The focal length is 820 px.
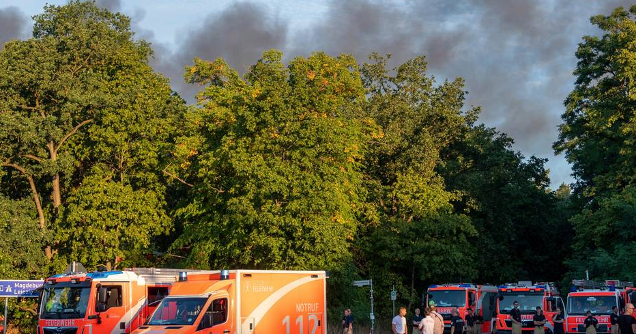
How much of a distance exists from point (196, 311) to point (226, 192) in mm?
22704

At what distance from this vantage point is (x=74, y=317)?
23817mm

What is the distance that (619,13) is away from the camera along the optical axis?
164 feet

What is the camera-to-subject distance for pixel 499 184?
197 feet

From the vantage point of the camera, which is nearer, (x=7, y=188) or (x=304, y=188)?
(x=304, y=188)

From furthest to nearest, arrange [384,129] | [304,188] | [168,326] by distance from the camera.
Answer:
[384,129] → [304,188] → [168,326]

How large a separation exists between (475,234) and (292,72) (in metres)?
16.5

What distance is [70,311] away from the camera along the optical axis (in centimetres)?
2399

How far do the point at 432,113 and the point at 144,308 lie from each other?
38.2 meters

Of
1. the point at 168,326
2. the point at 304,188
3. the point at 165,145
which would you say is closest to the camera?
the point at 168,326

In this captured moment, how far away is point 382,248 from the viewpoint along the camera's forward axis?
178 ft

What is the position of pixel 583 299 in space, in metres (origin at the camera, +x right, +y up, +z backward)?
(10.86, -5.41, -33.51)

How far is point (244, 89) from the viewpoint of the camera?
4423cm

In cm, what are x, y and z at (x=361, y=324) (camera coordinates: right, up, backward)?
(264, -953, -5016)

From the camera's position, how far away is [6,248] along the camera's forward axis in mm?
42256

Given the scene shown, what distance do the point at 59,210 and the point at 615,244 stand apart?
3060 centimetres

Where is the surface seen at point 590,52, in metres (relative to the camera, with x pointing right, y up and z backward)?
(17.07, 7.13, -51.01)

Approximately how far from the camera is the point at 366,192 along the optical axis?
52.1m

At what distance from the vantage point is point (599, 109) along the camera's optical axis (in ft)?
154

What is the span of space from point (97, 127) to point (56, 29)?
22.5ft

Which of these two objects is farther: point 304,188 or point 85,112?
point 85,112

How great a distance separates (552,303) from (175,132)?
2389 centimetres

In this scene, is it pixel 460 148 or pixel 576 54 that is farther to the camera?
pixel 460 148
